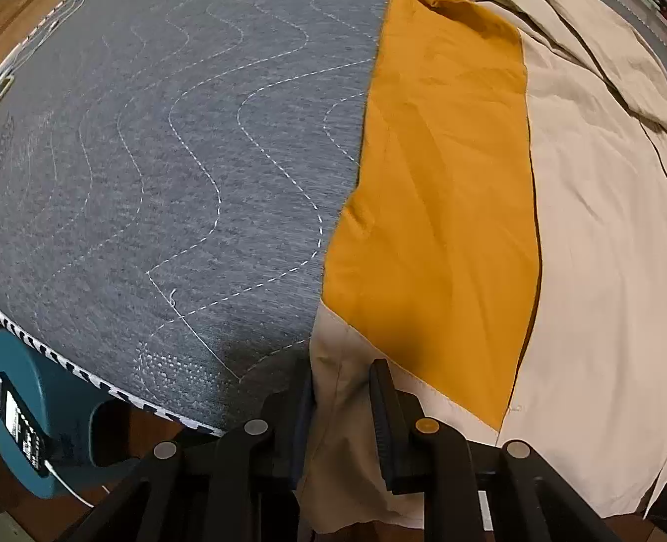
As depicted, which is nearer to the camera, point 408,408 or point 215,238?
point 408,408

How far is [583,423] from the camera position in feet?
0.378

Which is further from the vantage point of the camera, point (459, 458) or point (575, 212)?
point (575, 212)

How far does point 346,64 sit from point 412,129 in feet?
0.255

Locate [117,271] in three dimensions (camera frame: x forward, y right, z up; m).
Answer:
(0.142, -0.122, 0.001)

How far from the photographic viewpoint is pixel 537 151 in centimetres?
15.1

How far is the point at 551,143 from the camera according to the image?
0.153 meters

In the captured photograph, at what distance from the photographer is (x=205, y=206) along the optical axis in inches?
5.94

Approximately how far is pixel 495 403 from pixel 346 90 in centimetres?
19.6

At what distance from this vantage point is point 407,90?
6.16 inches

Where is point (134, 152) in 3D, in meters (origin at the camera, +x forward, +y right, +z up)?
(0.159, -0.131, 0.080)

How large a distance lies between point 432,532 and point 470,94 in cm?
21.6

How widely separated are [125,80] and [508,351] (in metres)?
0.334

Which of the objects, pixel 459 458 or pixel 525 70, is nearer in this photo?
pixel 459 458

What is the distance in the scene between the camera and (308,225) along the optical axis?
0.491 ft

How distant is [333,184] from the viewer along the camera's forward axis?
0.154 m

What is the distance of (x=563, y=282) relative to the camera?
0.132m

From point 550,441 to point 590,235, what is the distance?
0.409 ft

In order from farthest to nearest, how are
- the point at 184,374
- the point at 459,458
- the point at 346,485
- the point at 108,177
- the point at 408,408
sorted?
the point at 108,177 → the point at 184,374 → the point at 346,485 → the point at 408,408 → the point at 459,458

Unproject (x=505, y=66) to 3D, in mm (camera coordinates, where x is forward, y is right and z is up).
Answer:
(168, 129, 160)

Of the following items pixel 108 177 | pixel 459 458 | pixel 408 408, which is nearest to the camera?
pixel 459 458

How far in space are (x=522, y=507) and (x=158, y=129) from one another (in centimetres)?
24.6

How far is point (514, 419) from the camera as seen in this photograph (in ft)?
0.390
